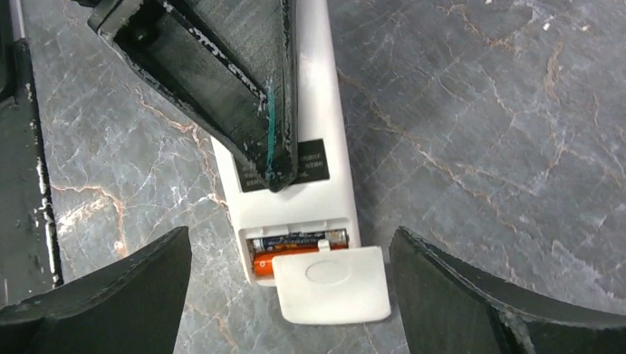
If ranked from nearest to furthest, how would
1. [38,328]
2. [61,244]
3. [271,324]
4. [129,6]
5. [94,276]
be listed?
[38,328]
[94,276]
[129,6]
[271,324]
[61,244]

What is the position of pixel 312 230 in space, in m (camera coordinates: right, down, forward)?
(-0.001, 0.023, 0.166)

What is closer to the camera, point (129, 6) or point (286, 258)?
point (129, 6)

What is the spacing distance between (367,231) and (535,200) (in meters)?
0.07

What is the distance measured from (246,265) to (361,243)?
55 millimetres

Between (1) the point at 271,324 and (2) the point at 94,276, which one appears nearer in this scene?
(2) the point at 94,276

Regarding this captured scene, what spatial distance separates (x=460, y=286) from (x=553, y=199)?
109mm

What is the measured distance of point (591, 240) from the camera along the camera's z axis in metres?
0.16

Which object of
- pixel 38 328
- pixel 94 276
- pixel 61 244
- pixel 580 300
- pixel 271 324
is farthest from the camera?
pixel 61 244

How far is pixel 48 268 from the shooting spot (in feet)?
0.76

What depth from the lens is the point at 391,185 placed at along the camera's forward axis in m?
0.19

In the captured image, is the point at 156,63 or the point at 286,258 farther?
the point at 286,258

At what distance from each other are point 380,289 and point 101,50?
25.6cm

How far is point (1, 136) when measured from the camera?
279mm

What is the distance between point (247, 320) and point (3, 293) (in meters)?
0.17

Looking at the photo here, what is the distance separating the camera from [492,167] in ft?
0.60

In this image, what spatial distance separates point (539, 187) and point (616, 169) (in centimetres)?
3.0

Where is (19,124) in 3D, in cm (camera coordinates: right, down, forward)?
(-21.7, -3.9, 27.9)

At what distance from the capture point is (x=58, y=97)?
0.28 m

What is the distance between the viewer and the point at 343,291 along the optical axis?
167 millimetres

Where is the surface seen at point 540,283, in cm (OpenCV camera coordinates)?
(9.4, 4.4, 16.3)

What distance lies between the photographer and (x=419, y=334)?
0.12 meters

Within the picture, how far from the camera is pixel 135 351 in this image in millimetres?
92
